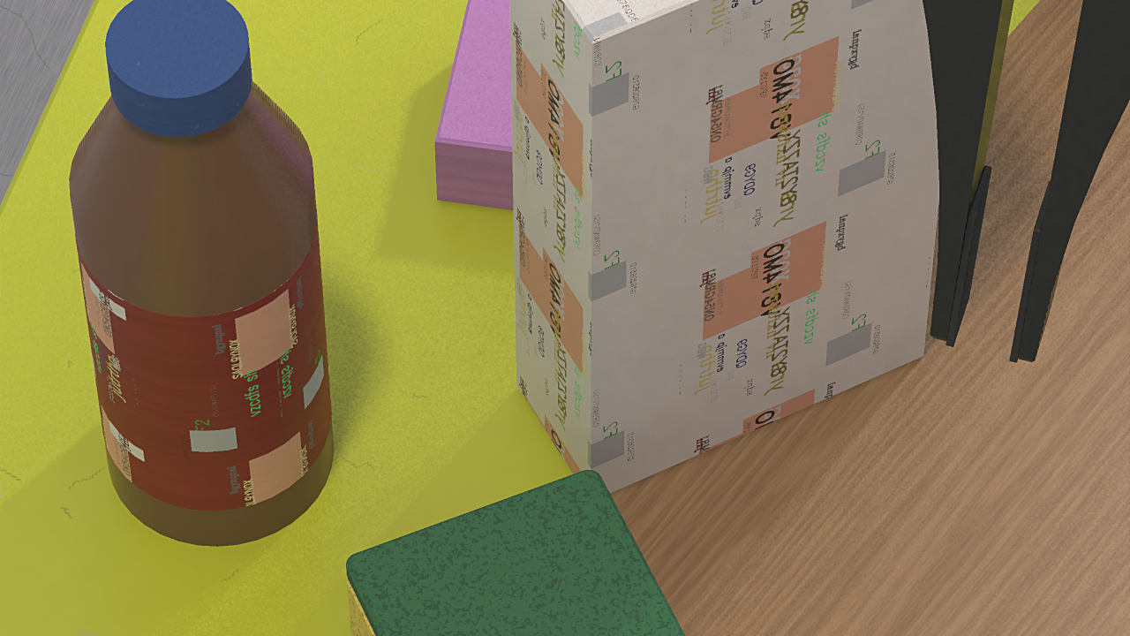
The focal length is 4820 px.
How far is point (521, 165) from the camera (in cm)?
106.2
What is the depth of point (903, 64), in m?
1.043
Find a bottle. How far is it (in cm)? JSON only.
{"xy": [202, 282], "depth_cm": 102.9}
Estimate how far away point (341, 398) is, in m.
1.136
